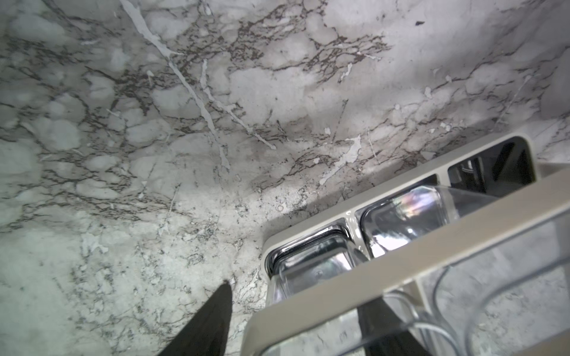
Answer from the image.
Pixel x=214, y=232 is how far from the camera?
17 cm.
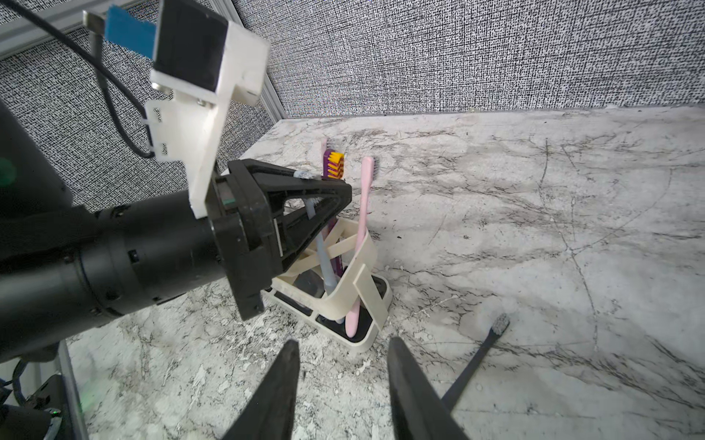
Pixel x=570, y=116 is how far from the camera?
41 cm.
